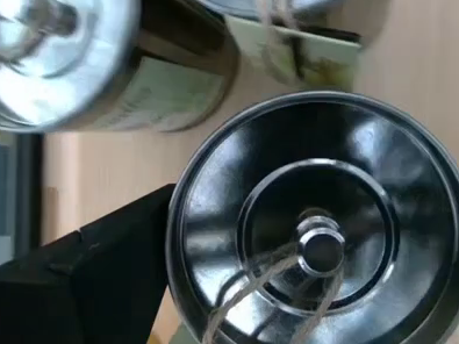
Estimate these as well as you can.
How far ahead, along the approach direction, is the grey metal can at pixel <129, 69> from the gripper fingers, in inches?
The remaining forward travel before the fingers are even with the grey metal can at pixel <129, 69> is 0.9in.
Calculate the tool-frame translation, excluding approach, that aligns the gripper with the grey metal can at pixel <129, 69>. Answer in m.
The sideways and vertical offset from the gripper's axis to the grey metal can at pixel <129, 69> is 0.059m to the left and 0.035m up.
